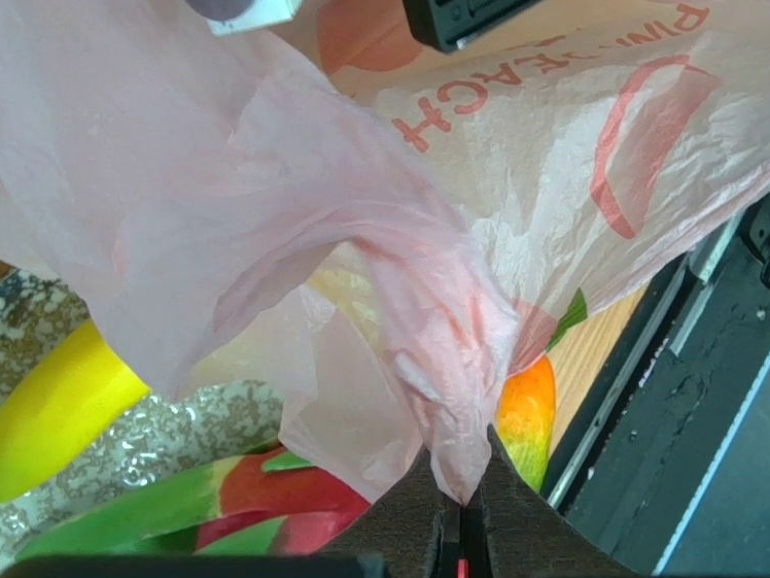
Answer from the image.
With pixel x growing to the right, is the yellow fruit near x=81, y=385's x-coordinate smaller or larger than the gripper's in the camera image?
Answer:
Smaller
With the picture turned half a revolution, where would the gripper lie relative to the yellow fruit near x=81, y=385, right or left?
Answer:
Left
